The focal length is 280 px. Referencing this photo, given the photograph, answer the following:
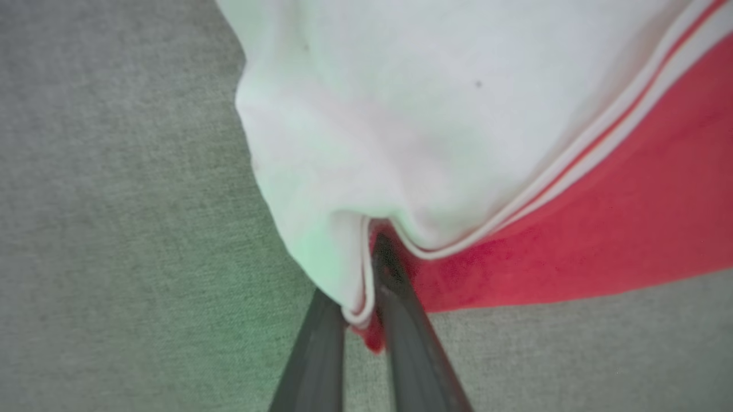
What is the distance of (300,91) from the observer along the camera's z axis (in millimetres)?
75

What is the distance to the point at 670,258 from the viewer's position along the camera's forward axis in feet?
0.297

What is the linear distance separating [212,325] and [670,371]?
184 millimetres

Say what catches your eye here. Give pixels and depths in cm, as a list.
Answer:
- garment (572,245): 8.9 cm

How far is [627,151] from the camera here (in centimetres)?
8.2

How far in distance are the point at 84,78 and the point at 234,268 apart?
7.6 centimetres

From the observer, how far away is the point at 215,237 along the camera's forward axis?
0.090 meters

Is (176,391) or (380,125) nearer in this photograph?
(380,125)

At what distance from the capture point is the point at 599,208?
86 millimetres

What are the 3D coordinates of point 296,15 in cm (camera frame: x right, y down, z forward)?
(-1.8, -4.6, 7.1)

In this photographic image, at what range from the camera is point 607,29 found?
0.248 feet

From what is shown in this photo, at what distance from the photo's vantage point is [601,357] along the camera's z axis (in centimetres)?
10.5

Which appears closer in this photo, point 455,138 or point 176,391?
point 455,138

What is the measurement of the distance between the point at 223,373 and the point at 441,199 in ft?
0.323

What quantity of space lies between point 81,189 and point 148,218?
24 millimetres

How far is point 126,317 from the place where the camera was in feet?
0.308

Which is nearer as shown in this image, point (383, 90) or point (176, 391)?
point (383, 90)

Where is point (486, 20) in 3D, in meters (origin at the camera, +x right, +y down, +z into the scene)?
(0.032, -0.047, 0.074)
